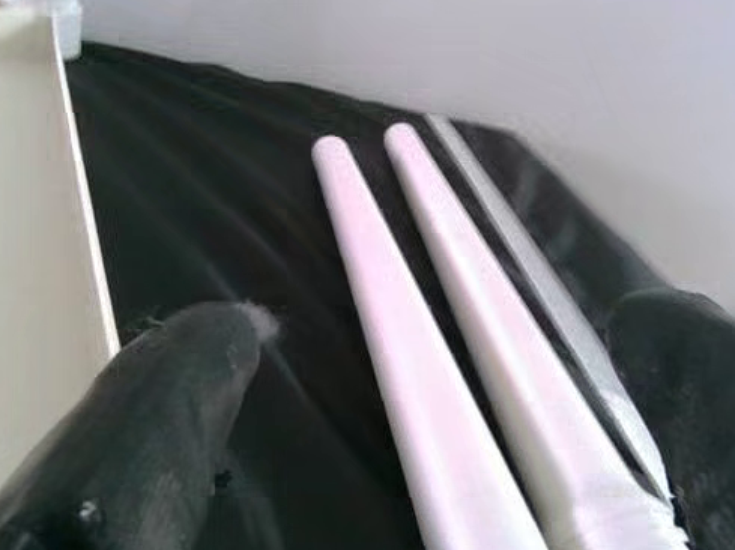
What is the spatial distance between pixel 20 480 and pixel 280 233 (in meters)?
0.305

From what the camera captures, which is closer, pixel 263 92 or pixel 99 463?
pixel 99 463

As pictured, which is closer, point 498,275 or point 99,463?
point 99,463

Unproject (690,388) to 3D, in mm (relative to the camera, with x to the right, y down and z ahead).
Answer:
(41, 15, 77)

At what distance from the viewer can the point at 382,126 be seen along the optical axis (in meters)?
0.550

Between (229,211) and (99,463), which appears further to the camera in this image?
(229,211)

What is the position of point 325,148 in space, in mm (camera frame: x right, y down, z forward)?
(-30, -90, 432)

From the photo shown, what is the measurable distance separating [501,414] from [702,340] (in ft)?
0.592

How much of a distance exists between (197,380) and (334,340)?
0.727ft

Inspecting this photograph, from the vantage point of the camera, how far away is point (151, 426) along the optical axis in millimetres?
67

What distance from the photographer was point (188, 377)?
76 millimetres

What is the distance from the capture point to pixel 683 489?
0.080m

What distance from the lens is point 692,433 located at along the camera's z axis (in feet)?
0.249

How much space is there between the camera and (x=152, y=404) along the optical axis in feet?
0.225

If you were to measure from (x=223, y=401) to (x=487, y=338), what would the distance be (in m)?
0.217

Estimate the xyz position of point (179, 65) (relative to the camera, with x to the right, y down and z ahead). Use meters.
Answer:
(-0.161, -0.179, 0.522)

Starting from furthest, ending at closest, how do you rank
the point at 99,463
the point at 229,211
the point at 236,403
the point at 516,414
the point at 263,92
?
the point at 263,92 > the point at 229,211 > the point at 516,414 > the point at 236,403 > the point at 99,463

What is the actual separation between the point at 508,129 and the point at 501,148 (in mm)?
34

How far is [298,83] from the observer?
22.17 inches

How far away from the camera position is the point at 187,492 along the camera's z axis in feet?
0.232

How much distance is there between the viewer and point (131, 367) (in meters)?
0.075

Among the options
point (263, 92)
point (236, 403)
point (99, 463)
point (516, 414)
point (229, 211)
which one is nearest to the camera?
point (99, 463)

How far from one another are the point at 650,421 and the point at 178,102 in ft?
1.494
